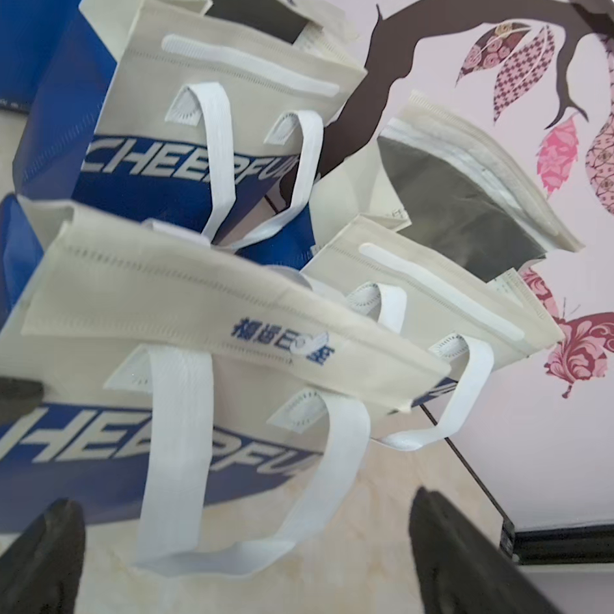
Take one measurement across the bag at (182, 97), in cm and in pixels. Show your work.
Actual size ≈ 19.7 cm
Endpoints: (61, 41), (316, 161)
Size in pixels = √((316 - 61)² + (161 - 41)²) = 282 px
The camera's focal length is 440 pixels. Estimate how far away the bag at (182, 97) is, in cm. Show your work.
Depth = focal length · actual size / size in pixels = 440 · 19.7 / 282 = 30.7 cm
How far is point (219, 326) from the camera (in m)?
0.16
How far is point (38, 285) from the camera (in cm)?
12.3
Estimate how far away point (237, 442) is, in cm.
22.6
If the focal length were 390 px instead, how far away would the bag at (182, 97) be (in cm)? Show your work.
Depth = focal length · actual size / size in pixels = 390 · 19.7 / 282 = 27.2 cm
